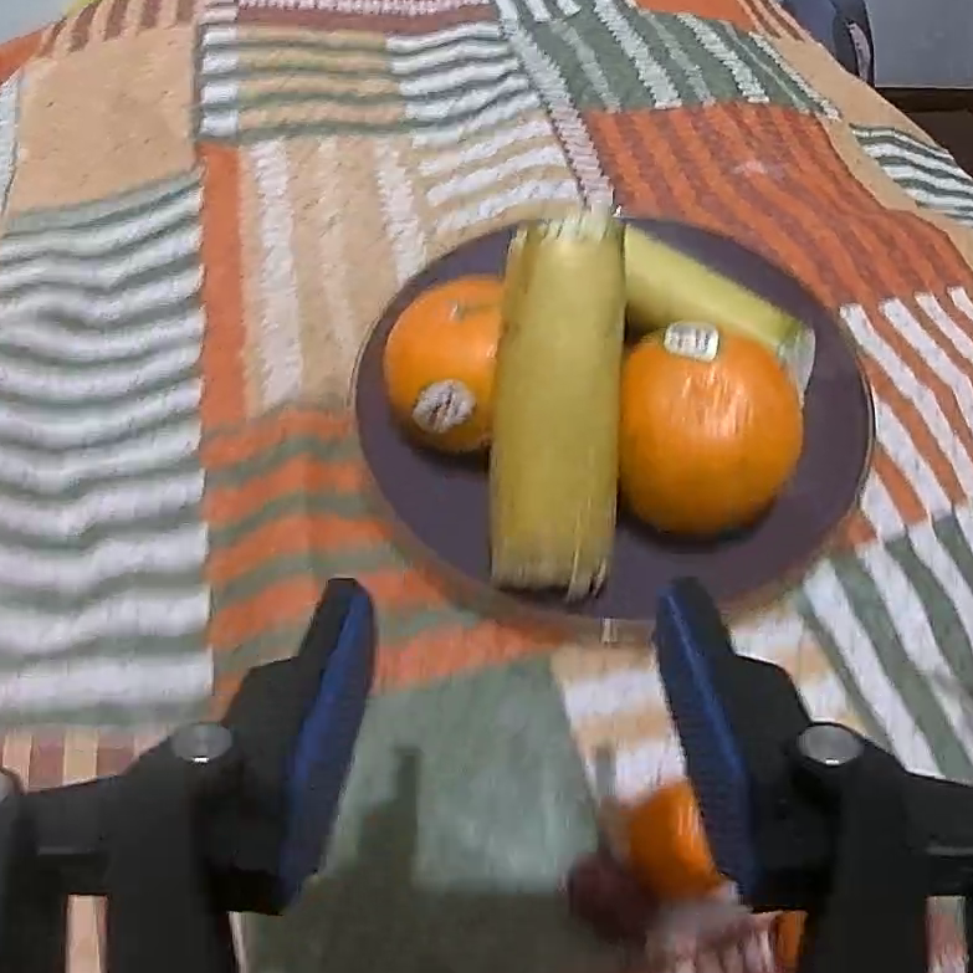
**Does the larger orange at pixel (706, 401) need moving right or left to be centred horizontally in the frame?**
left

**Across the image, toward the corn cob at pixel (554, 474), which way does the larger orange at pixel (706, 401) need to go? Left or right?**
left

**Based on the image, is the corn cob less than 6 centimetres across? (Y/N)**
Y.

